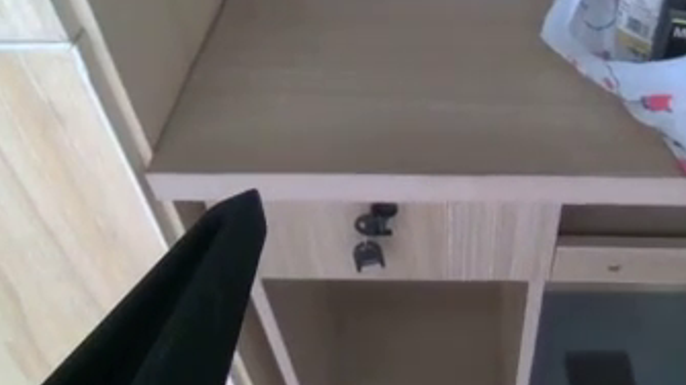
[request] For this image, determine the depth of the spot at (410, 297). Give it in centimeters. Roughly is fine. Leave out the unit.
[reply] 106
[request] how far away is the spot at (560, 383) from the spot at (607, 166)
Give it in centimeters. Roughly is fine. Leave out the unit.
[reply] 68
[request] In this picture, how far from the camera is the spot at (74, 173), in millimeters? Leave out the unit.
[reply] 530
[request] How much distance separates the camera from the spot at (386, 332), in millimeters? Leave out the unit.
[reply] 1014
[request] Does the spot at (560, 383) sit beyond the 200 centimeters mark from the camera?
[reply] Nope.
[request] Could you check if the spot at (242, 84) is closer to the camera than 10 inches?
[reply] Nope.
